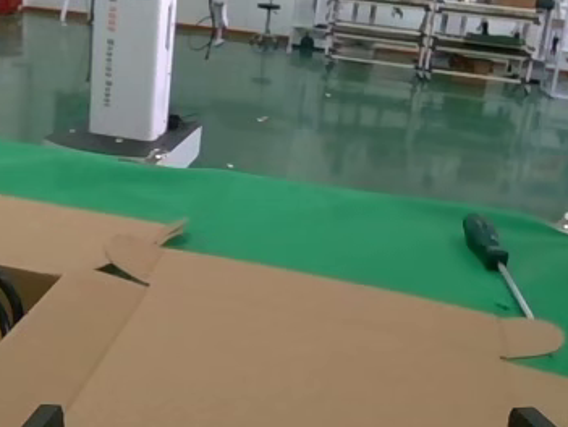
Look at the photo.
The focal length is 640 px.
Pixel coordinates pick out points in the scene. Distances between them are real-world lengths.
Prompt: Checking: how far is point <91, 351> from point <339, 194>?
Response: About 1.6ft apart.

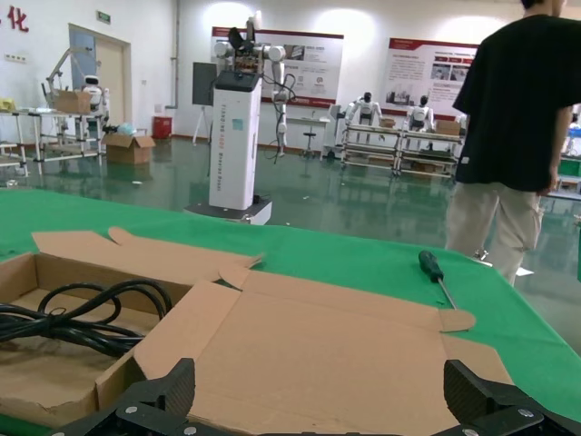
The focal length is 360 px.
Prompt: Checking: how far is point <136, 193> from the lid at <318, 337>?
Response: About 12.6ft apart.

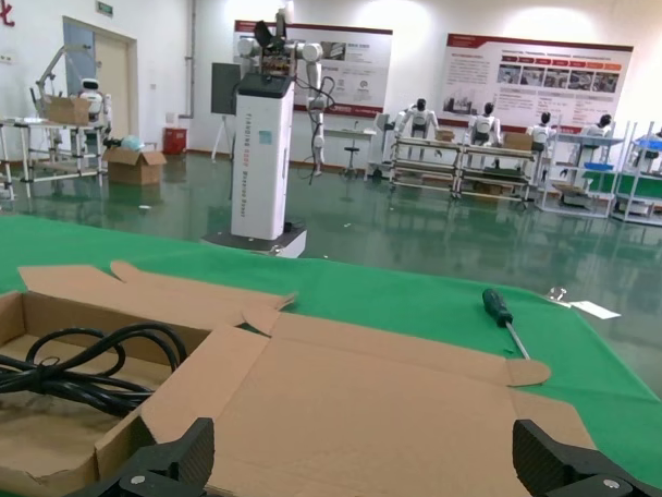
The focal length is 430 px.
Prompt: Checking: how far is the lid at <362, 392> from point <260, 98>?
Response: About 7.6ft apart.

